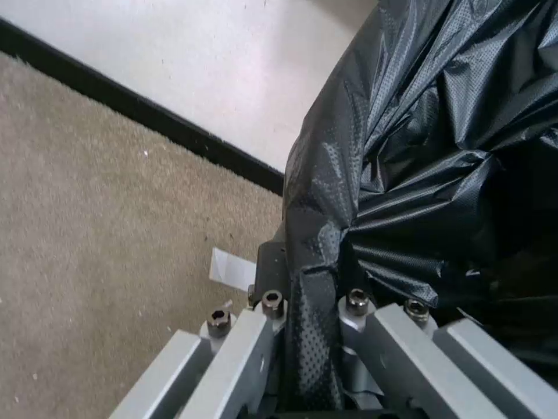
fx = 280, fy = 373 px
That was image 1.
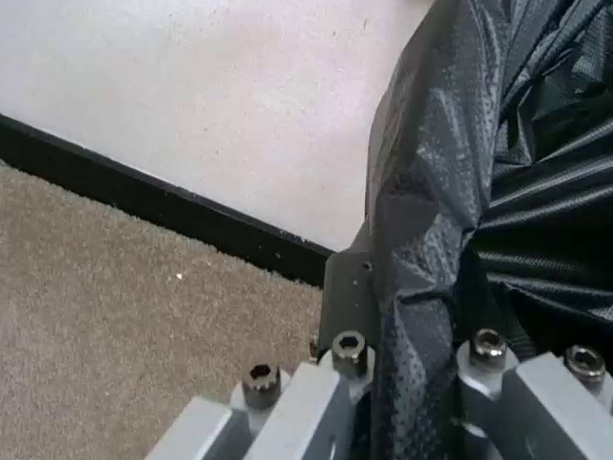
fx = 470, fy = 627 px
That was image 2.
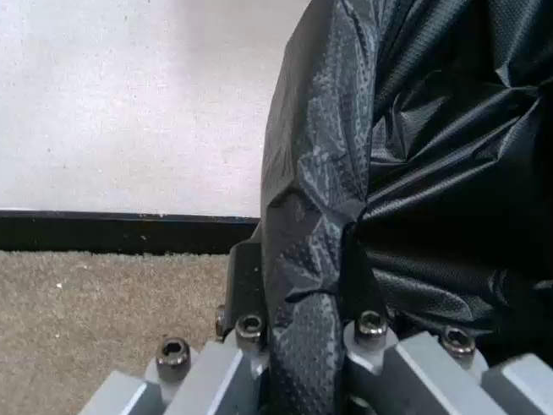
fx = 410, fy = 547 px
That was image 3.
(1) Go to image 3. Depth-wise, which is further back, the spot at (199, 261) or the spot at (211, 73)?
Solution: spot at (199, 261)
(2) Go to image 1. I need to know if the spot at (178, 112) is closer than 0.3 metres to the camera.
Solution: no
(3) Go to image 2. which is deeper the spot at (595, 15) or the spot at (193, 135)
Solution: spot at (193, 135)
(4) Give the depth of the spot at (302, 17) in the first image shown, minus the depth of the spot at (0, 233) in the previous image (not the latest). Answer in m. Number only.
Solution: -0.083
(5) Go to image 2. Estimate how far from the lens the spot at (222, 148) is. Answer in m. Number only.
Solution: 0.534
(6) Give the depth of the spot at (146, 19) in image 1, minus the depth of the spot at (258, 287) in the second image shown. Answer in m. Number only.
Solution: -0.146
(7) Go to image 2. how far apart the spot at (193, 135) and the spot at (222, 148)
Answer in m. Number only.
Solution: 0.033
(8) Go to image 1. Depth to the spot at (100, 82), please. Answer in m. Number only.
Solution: 0.512
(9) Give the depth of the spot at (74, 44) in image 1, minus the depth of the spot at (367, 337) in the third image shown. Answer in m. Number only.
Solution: 0.378
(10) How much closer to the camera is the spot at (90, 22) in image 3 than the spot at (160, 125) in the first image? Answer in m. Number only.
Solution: 0.127
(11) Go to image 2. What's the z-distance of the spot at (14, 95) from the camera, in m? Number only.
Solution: 0.530
